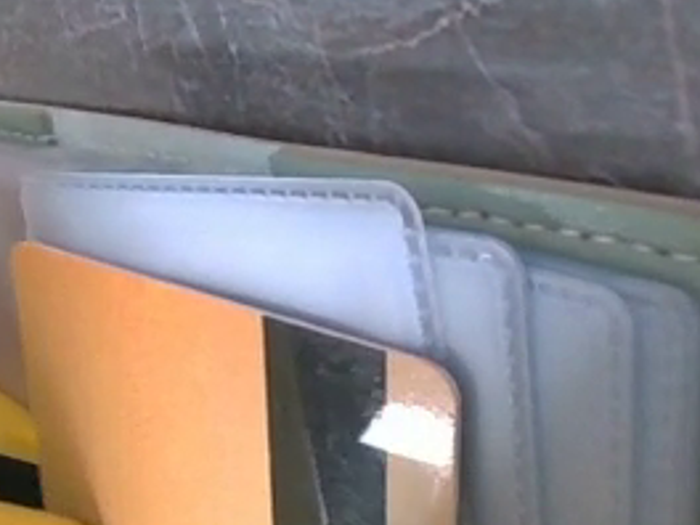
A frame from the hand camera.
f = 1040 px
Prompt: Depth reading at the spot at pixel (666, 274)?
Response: 2.7 inches

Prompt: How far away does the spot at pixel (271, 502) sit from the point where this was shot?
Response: 3.8 inches

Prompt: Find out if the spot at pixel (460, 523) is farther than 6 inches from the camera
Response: no

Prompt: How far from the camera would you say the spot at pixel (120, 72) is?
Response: 4.6 inches

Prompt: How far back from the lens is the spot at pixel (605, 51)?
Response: 2.9 inches

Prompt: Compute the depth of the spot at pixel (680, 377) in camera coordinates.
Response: 2.7 inches

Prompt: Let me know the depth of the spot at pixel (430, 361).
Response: 3.2 inches

